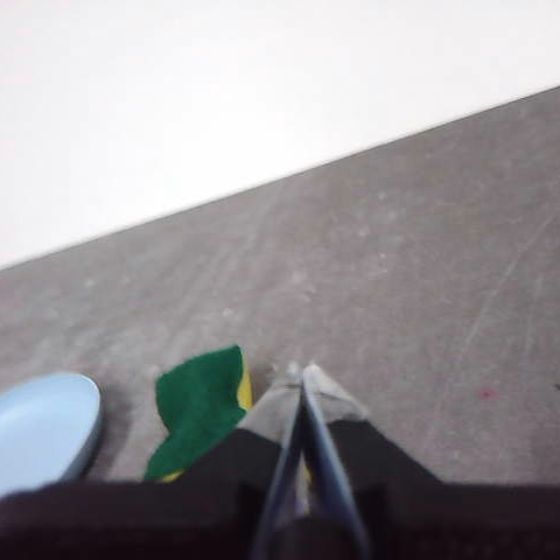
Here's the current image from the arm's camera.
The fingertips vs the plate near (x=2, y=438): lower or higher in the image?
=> higher
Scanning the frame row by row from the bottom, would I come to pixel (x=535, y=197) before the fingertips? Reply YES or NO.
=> NO
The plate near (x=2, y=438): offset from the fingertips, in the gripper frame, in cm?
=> left by 25.7 cm, down by 21.9 cm, forward by 25.8 cm
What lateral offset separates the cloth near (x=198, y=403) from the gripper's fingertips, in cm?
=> left by 6.6 cm
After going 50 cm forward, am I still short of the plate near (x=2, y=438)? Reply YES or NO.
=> NO
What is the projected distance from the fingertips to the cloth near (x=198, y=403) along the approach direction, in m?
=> roughly 0.169 m
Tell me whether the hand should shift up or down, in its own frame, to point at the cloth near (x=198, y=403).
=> down
